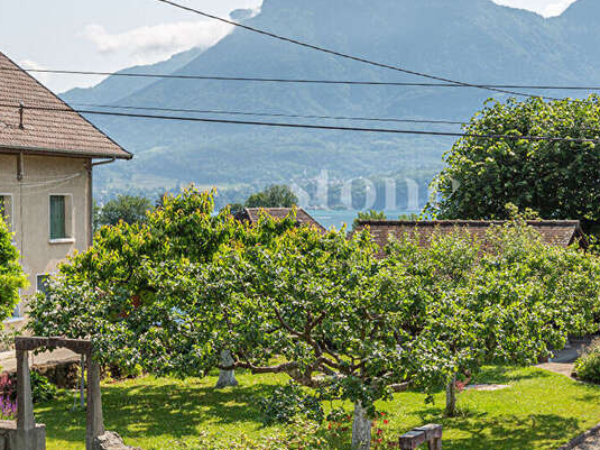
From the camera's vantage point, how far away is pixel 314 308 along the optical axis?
15158 millimetres

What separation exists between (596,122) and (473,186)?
576cm

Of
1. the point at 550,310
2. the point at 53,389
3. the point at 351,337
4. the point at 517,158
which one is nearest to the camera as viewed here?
the point at 351,337

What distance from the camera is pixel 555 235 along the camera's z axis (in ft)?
104

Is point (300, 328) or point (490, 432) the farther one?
point (490, 432)

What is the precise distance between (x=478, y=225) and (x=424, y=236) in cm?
202

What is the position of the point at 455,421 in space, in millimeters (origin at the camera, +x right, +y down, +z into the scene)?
(3428, 4305, 20253)

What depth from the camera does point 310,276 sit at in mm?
15545

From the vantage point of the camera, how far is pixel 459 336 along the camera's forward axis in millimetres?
15036

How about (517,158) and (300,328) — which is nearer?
(300,328)

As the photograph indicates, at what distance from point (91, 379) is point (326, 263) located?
4373 millimetres

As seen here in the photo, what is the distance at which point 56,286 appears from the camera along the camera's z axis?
74.0 ft

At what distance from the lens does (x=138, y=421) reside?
69.6ft

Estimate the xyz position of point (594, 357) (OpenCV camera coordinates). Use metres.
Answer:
(7.87, 3.53, 24.32)

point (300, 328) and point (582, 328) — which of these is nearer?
point (300, 328)

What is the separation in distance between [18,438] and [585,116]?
29.3m

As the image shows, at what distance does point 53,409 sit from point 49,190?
11686 mm

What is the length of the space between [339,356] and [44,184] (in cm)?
1901

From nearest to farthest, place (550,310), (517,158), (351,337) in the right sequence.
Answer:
(351,337)
(550,310)
(517,158)

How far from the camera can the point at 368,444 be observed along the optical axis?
16212 mm

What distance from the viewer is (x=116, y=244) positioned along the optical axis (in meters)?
25.1

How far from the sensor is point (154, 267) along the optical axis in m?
22.9

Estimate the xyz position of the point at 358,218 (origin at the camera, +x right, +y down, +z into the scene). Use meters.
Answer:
(2.54, -0.29, 40.02)
